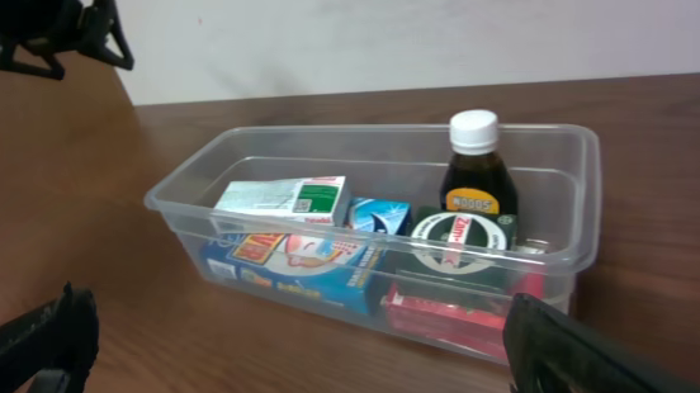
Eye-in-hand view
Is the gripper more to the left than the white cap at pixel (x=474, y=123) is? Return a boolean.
True

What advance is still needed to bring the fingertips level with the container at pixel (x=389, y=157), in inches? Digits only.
9.9

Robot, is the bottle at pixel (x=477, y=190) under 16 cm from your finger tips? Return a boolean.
False

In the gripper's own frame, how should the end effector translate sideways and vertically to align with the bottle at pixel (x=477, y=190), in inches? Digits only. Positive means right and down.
4.7, 2.2

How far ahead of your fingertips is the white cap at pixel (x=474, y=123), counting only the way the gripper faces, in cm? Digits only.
18.7

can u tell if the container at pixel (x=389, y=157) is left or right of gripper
right

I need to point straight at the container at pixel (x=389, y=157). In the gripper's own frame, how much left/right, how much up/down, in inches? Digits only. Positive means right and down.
2.9, 2.4

